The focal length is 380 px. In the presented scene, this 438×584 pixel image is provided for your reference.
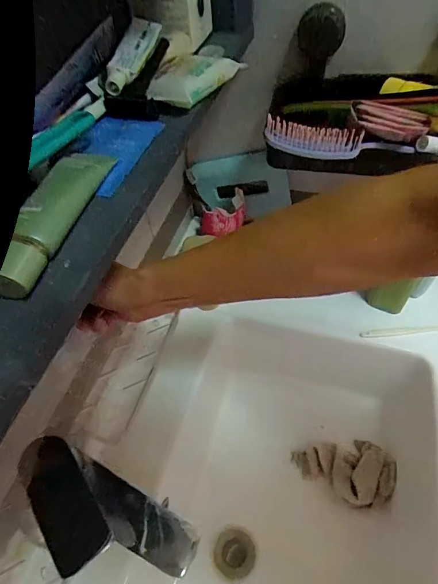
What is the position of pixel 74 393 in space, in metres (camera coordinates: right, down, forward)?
(-0.161, 0.113, 0.421)

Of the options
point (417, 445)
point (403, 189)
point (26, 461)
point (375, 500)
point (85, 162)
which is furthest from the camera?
point (417, 445)

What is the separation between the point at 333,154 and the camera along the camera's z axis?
1.387 feet

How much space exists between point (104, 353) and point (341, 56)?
0.46 meters

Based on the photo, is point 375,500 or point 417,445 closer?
point 375,500

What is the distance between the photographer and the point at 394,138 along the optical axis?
0.42 metres

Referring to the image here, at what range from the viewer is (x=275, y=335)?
636 millimetres

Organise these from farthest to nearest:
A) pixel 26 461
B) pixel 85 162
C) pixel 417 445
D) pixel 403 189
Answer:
pixel 417 445 → pixel 26 461 → pixel 85 162 → pixel 403 189

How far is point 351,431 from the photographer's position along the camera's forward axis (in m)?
0.64

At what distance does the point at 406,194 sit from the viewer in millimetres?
237

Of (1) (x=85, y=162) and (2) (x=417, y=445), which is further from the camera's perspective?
(2) (x=417, y=445)

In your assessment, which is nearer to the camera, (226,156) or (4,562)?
(4,562)

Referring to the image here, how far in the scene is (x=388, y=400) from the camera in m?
0.62

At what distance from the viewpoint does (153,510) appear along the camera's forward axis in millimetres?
321

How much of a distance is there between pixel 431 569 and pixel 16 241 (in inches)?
28.07

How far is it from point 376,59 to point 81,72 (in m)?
0.44

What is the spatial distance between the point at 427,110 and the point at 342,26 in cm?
13.4

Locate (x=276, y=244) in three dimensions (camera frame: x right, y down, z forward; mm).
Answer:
(43, -36, 287)

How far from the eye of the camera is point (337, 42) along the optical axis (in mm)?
446

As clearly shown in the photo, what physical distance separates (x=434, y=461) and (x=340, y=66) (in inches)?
23.51

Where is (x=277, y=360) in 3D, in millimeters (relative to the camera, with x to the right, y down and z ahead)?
(100, 117, 651)

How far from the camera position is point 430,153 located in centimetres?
42.4

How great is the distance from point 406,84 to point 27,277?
17.90 inches
